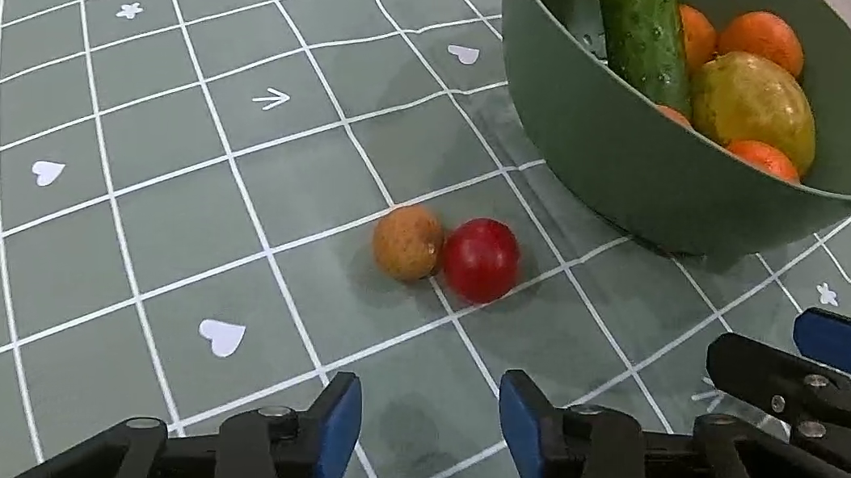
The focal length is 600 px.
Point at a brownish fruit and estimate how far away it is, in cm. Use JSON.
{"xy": [406, 241], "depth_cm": 19.8}
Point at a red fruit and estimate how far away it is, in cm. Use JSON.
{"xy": [481, 259], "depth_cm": 19.7}
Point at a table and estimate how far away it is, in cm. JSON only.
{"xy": [120, 43], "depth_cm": 25.1}
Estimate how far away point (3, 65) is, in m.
0.233
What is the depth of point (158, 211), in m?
0.208
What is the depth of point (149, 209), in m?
0.207
